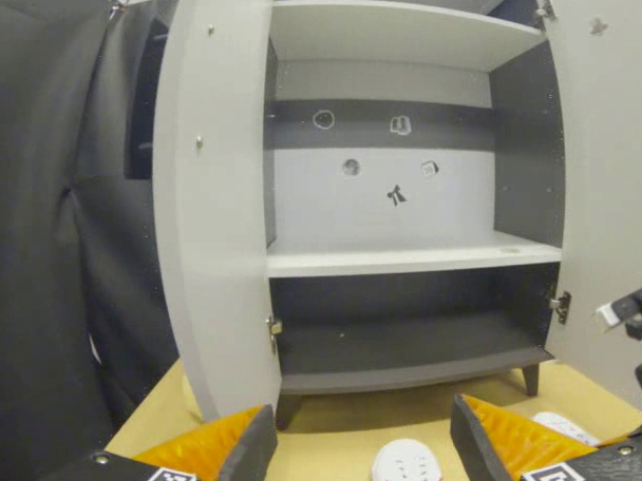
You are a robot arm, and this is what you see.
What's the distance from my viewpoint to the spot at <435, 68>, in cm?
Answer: 59.6cm
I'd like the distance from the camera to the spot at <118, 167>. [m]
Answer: 0.753m
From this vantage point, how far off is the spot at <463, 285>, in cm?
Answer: 68.4cm
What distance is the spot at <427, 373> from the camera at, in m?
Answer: 0.457m
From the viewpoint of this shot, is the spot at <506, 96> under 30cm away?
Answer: no
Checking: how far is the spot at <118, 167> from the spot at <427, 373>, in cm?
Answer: 87.5cm
